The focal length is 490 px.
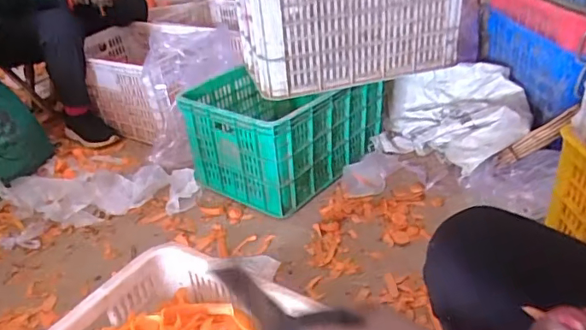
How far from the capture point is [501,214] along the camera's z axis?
0.511 meters

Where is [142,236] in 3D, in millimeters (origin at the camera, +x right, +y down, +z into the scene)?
(-363, 172, 1161)

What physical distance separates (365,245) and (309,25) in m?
0.501

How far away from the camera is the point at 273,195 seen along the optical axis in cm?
117.3

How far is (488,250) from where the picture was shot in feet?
1.595

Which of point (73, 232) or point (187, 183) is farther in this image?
point (187, 183)

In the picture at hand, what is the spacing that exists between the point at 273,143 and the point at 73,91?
3.177 ft

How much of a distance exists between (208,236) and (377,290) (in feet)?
1.390

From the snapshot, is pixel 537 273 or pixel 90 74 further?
pixel 90 74

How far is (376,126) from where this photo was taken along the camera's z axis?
1403mm

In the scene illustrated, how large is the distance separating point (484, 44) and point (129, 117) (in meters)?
1.206

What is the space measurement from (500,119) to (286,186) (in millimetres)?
559

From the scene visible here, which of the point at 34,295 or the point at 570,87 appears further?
the point at 570,87

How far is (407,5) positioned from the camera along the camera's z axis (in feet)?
3.724

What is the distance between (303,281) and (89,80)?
1.097 m

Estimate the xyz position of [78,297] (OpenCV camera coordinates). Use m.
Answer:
(-0.465, 0.286, 1.035)

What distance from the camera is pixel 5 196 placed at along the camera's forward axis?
1.319 metres

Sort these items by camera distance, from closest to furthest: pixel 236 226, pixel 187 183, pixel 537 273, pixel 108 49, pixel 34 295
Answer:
pixel 537 273
pixel 34 295
pixel 236 226
pixel 187 183
pixel 108 49

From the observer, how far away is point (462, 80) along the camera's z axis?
4.747 feet

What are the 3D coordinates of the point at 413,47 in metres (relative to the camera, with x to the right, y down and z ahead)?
(0.285, -0.278, 1.192)

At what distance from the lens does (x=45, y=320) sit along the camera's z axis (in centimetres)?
96.8

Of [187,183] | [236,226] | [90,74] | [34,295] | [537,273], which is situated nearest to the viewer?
[537,273]

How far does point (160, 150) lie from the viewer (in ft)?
4.615
